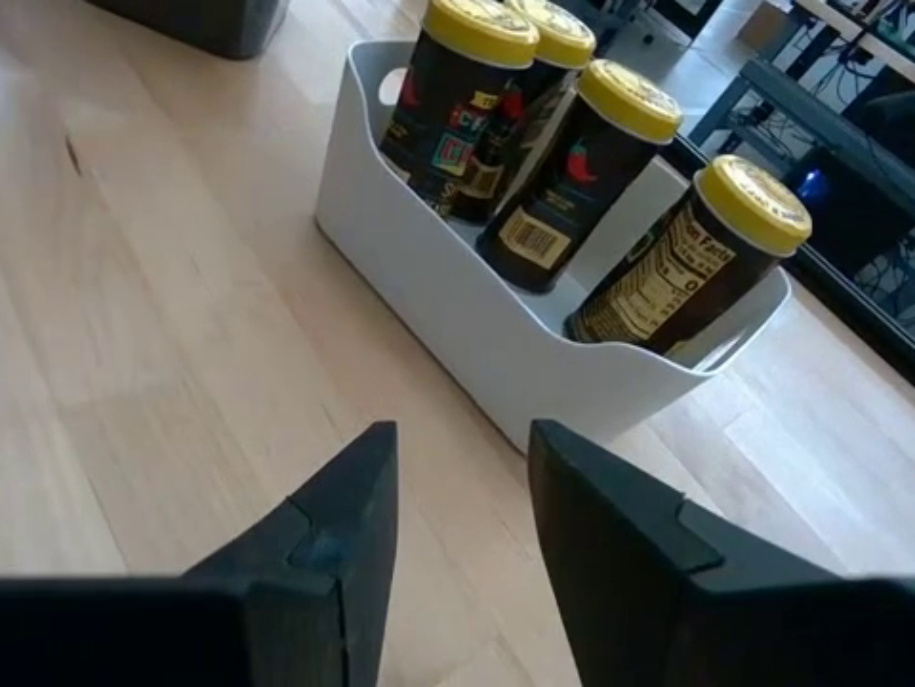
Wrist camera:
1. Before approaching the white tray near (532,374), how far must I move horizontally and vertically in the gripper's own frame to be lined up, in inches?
Move the gripper 1.4 inches right and 1.5 inches down.
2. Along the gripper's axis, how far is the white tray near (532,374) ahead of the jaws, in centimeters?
Roughly 12.2 centimeters ahead of the tips.
